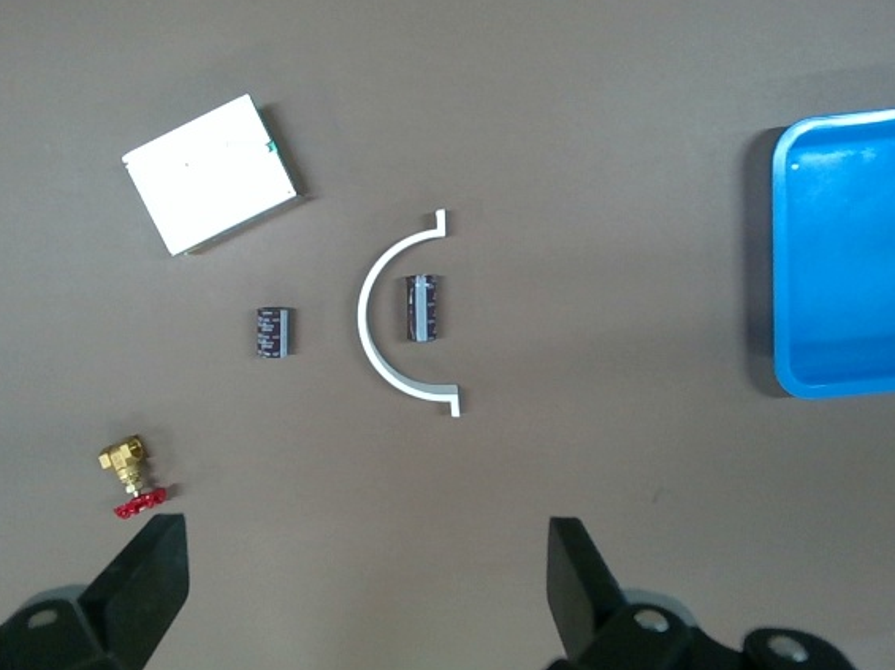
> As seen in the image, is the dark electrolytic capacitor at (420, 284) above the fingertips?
yes
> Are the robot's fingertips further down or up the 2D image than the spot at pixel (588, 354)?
down
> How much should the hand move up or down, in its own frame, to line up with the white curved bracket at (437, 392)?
4.8 centimeters down
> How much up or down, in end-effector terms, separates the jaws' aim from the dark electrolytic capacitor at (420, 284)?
5.8 centimeters up
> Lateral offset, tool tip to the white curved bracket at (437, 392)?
4.1 centimeters to the right
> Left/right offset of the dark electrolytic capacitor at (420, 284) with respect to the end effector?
2.3 centimeters to the right
